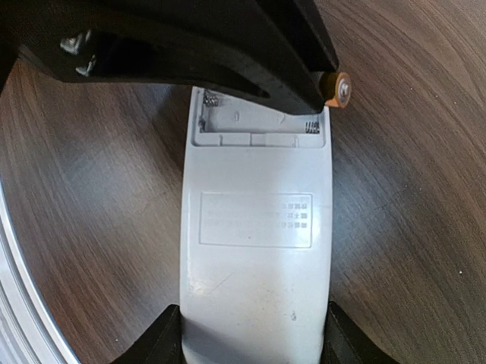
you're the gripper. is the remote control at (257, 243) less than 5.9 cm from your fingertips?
yes
